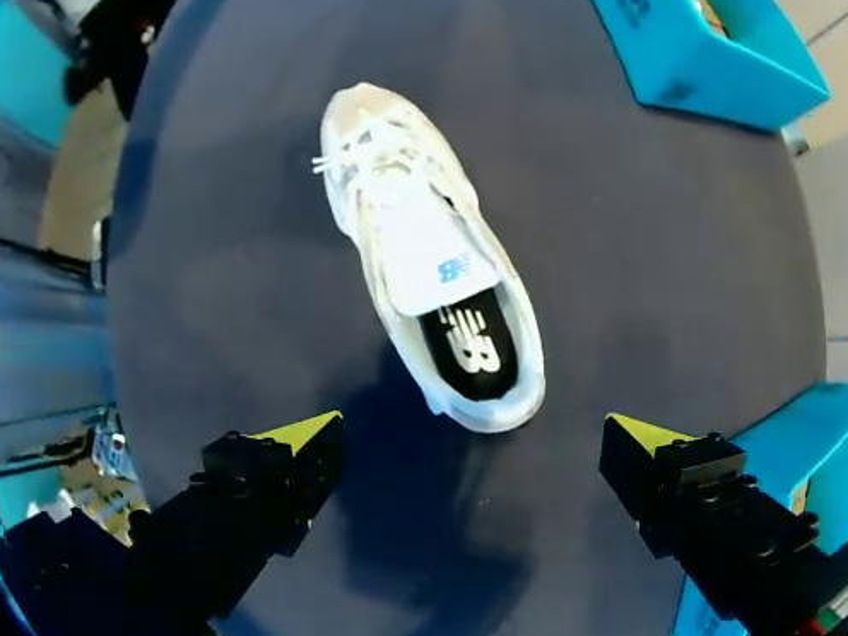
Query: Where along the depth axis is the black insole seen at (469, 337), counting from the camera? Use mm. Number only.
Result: 206
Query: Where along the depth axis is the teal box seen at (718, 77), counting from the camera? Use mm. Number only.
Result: 276
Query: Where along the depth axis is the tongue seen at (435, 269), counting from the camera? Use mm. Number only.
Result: 202
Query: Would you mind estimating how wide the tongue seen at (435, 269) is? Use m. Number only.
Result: 0.052
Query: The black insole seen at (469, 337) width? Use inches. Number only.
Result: 1.9
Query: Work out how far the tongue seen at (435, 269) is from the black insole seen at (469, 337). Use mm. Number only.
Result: 44
